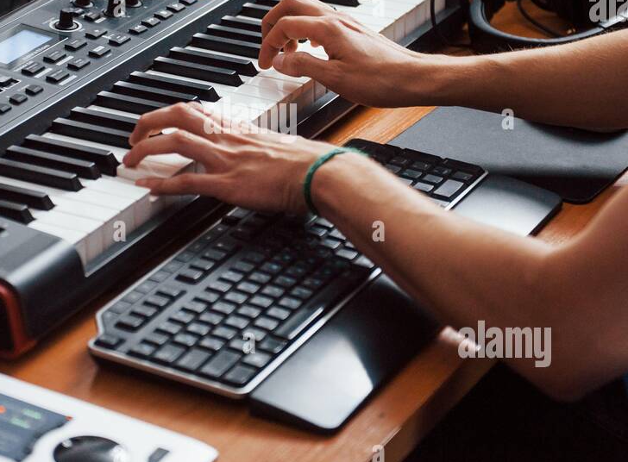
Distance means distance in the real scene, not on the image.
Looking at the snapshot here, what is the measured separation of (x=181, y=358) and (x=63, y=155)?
0.92 feet

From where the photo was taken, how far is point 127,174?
1123 millimetres

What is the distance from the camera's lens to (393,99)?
1303 millimetres

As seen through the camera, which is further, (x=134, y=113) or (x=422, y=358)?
(x=134, y=113)

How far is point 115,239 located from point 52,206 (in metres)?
0.06

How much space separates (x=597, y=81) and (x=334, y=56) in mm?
271

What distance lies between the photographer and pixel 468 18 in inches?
58.7

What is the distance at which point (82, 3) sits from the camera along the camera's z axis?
1345 millimetres

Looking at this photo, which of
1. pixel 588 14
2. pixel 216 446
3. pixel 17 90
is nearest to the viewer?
pixel 216 446

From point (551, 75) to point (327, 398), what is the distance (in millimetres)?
518

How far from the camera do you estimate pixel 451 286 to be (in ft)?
3.26

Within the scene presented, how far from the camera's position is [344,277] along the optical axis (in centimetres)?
105

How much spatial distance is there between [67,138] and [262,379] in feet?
1.16

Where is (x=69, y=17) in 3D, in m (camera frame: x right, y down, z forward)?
(-0.26, -0.23, 1.31)

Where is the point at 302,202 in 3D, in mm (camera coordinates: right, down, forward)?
(-10, -25, 1091)

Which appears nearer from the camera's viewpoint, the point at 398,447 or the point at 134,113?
the point at 398,447

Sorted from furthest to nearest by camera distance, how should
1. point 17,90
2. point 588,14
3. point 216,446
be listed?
point 588,14, point 17,90, point 216,446

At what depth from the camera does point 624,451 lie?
130 centimetres

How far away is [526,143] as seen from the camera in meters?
1.30

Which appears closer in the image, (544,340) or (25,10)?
(544,340)

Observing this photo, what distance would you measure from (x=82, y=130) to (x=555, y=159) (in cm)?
48

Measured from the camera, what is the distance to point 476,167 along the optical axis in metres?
1.20

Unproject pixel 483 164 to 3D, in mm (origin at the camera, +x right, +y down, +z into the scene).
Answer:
(168, -67, 1245)
